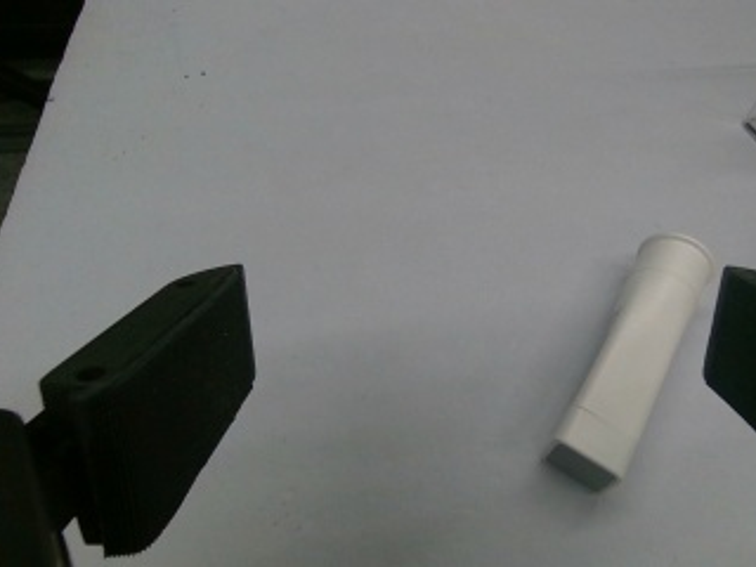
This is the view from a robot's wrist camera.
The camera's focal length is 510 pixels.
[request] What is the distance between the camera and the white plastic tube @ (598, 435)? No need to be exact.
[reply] 6 in
